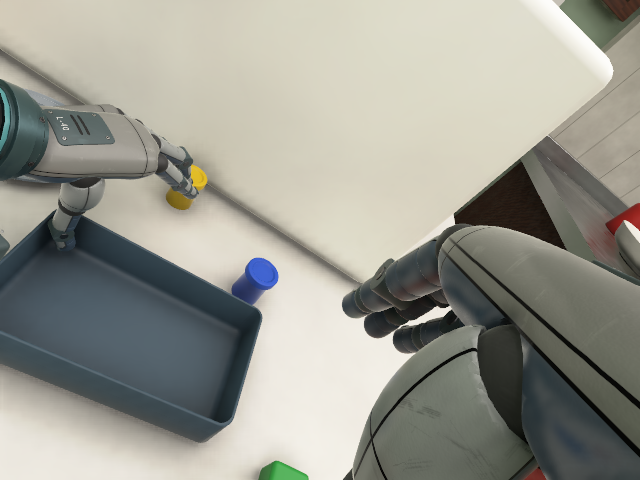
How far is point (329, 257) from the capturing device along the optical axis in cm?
61.6

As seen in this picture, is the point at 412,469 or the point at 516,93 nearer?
the point at 412,469

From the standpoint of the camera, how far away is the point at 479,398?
0.07 meters

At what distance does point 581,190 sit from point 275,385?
1.94 metres

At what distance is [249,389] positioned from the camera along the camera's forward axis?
1.401 ft

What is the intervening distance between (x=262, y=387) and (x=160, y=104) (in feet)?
1.19

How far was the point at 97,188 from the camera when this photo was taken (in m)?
0.32

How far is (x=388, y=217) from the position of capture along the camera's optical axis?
1.824 ft

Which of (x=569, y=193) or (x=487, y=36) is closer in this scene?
(x=487, y=36)

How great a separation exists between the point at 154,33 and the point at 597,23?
2206mm

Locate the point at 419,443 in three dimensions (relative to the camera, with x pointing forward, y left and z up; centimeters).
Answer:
(7.7, -1.9, -3.9)

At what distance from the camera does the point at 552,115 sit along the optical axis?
0.44 meters

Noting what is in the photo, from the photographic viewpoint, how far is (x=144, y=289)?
42.3 cm

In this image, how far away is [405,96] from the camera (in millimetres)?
456

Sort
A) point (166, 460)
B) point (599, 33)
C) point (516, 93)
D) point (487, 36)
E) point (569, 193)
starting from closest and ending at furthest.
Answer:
point (166, 460) → point (487, 36) → point (516, 93) → point (569, 193) → point (599, 33)

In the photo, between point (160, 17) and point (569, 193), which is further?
point (569, 193)

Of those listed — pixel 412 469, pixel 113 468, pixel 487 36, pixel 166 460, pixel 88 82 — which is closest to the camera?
pixel 412 469

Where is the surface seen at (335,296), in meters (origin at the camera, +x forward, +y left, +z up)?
(0.600, -0.023, -0.083)

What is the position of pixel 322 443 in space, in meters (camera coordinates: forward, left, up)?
(0.439, -0.003, -0.219)

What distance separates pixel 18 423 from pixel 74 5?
0.43 meters

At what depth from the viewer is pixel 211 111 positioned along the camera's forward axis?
0.50 meters

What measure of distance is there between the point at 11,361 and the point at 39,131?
17.6 centimetres
